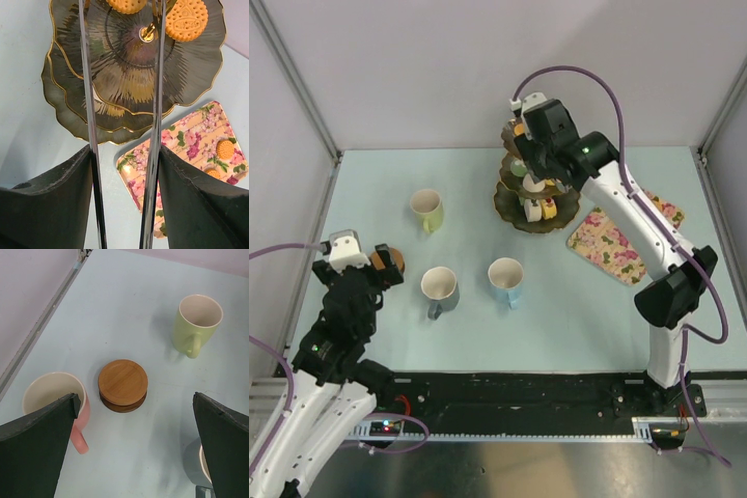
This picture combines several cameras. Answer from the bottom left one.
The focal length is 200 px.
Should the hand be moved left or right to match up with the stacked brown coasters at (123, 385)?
Left
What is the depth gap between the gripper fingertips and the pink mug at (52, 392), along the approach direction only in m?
0.095 m
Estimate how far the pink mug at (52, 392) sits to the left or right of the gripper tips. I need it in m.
0.126 m to the left
